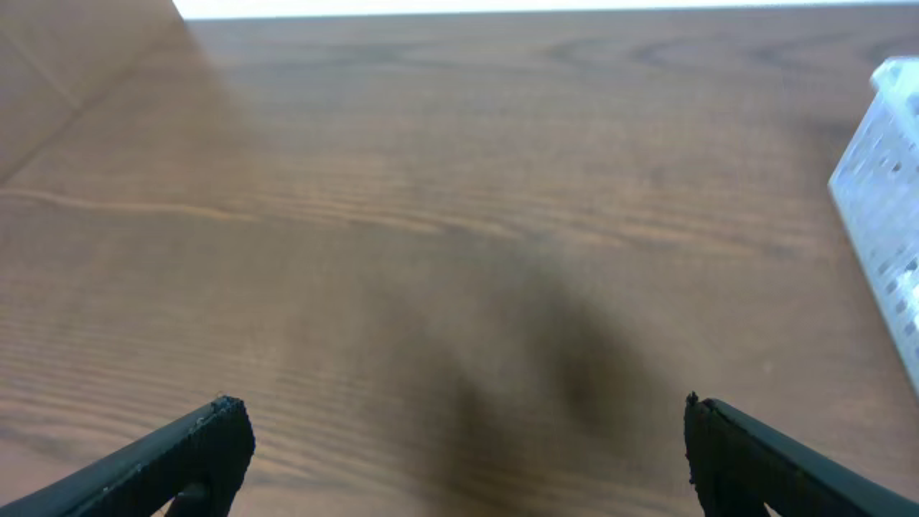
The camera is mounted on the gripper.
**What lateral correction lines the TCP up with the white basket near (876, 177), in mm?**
254mm right

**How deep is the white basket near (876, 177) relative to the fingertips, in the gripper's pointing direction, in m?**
0.207m

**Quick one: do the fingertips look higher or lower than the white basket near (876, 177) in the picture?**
lower

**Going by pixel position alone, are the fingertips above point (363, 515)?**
yes

